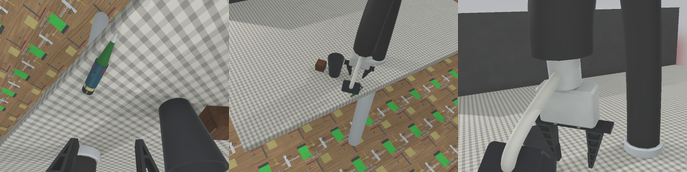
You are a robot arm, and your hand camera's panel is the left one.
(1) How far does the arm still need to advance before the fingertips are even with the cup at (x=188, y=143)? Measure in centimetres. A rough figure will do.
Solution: 3 centimetres in the pointing direction.
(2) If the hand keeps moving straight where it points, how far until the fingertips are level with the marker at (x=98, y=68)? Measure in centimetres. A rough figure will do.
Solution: Something like 8 centimetres.
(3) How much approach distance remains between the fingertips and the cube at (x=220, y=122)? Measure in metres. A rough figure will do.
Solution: The cube at (x=220, y=122) is 0.08 metres ahead.
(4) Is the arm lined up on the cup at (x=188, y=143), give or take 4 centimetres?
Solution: nope
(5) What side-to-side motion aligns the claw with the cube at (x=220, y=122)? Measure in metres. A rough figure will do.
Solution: From here, 0.16 metres right.
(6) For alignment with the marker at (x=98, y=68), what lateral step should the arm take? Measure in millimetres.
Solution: Roughly 14 millimetres left for the marker at (x=98, y=68).
